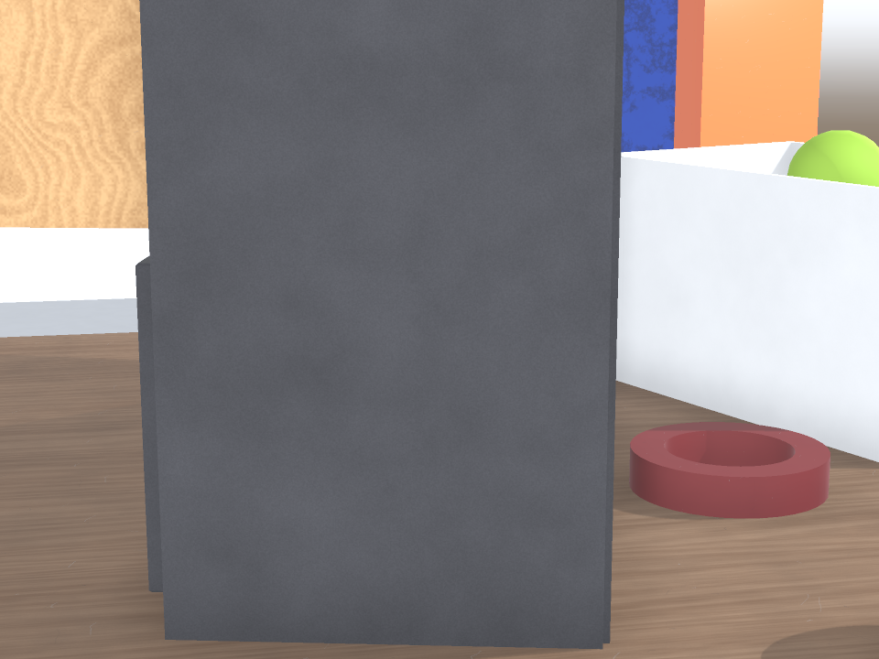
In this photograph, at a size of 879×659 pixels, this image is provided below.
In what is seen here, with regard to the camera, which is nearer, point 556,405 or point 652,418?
point 556,405

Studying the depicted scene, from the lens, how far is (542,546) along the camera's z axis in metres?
0.674

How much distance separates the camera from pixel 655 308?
44.36 inches

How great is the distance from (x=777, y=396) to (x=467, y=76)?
0.474 m

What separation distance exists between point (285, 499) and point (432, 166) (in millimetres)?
160

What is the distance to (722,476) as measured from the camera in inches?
33.59

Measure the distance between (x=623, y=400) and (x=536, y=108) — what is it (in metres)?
0.508

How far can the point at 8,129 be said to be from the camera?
2.205ft

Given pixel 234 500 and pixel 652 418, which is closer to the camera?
pixel 234 500

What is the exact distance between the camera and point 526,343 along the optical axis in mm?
656

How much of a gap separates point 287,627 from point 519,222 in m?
0.209

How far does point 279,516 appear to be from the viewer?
2.226 ft

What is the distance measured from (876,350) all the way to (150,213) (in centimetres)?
49.7

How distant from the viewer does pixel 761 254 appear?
1.029 metres

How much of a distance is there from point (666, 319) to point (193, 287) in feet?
1.743

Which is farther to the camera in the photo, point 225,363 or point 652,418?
point 652,418

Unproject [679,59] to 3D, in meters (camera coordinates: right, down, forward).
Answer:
(0.450, -0.504, 2.889)

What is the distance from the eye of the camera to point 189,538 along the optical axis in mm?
683

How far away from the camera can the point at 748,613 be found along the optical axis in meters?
0.722

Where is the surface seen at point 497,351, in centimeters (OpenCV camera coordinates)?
(2.5, 0.9, 65.8)

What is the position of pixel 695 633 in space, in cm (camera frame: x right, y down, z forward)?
(11.6, 13.8, 69.9)
